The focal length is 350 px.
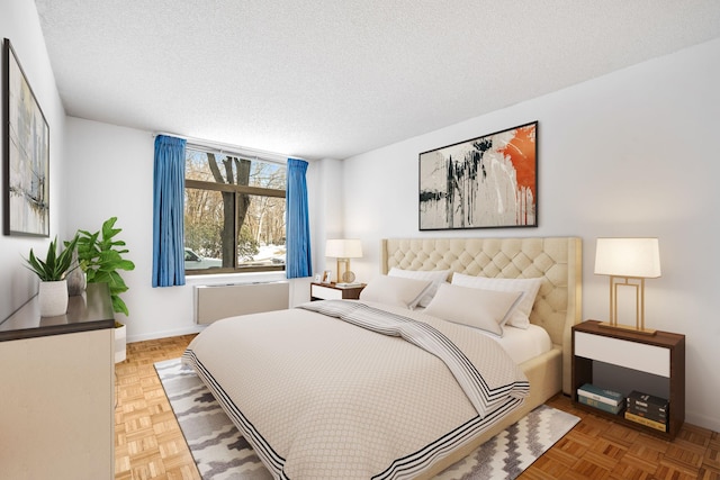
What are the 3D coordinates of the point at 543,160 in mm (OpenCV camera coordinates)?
(1642, -713, 3148)

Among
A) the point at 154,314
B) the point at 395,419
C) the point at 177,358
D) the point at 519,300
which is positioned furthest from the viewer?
the point at 154,314

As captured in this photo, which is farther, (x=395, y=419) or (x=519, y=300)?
(x=519, y=300)

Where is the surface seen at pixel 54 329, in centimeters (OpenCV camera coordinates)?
(-101, 30, 116)

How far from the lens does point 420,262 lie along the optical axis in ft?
13.5

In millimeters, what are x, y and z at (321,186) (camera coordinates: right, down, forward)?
(-615, -856, 5590)

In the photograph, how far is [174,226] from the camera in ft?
14.0

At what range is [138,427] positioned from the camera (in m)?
2.29

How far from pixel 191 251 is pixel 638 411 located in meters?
4.83

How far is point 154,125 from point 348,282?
9.93ft

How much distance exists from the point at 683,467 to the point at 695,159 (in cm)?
190

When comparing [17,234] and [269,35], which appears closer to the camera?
[17,234]

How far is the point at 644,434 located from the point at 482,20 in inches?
109

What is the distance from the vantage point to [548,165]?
312 centimetres

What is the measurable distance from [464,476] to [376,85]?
279 centimetres

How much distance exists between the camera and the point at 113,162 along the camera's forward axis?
402 cm

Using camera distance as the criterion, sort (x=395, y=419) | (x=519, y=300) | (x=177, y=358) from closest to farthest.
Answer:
(x=395, y=419)
(x=519, y=300)
(x=177, y=358)

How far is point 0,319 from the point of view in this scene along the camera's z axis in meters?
1.35

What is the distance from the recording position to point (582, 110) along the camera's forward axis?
9.51ft

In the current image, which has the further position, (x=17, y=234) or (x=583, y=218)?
(x=583, y=218)

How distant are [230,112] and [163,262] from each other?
6.47 feet

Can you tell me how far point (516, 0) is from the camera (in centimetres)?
193

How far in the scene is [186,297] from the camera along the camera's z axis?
4.50 m
